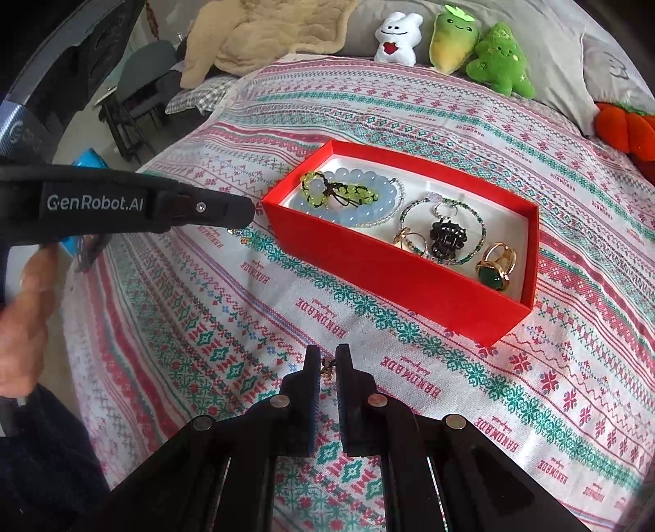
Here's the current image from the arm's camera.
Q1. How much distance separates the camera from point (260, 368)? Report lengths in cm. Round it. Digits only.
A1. 15

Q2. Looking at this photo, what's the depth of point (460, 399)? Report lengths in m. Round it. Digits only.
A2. 0.12

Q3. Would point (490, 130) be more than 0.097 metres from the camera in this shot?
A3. yes

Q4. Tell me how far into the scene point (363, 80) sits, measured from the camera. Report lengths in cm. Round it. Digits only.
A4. 33

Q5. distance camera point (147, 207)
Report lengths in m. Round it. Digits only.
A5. 0.06

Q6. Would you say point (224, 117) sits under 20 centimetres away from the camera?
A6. no

